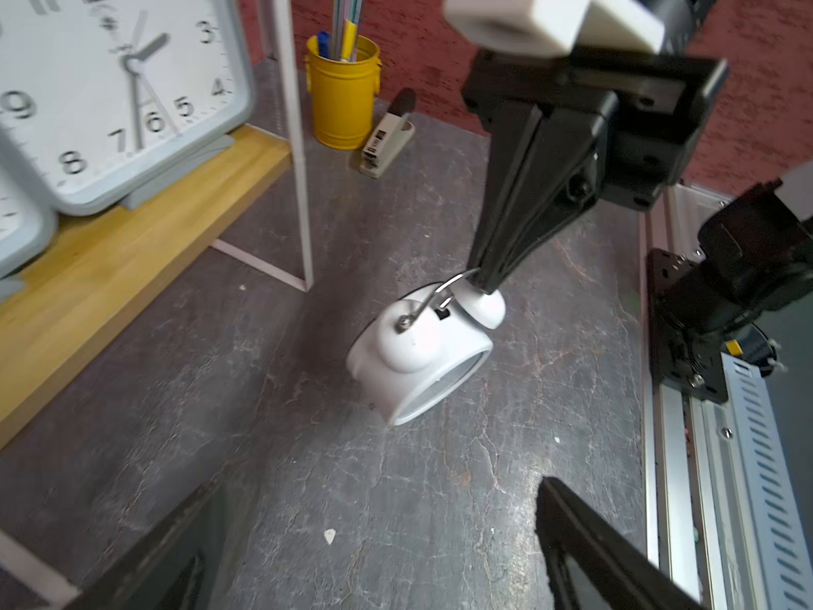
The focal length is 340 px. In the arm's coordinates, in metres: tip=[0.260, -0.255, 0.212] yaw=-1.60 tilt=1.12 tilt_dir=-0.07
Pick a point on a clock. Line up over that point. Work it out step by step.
Clock: pixel (110, 85)
Going straight down, the gripper lands at: (355, 547)
Offset right in the image ~ -0.143 m
Offset up in the image ~ 0.176 m
Image right, in the arm's axes = (cos(yaw), sin(yaw)) = (cos(-1.60), sin(-1.60)) = (-0.029, -1.000)
Image up, in the arm's axes = (-sin(yaw), cos(yaw)) = (1.000, -0.029)
Move = offset right * image right + offset up * image up = -0.143 * (-0.029, -1.000) + 0.176 * (1.000, -0.029) = (0.180, 0.138) m
Target = tip + move = (0.260, -0.255) + (0.180, 0.138) = (0.440, -0.117) m
Length of the move = sqrt(0.180**2 + 0.138**2) = 0.227 m
Lined up before the move (within 0.02 m)? 0.227 >= 0.02, so no
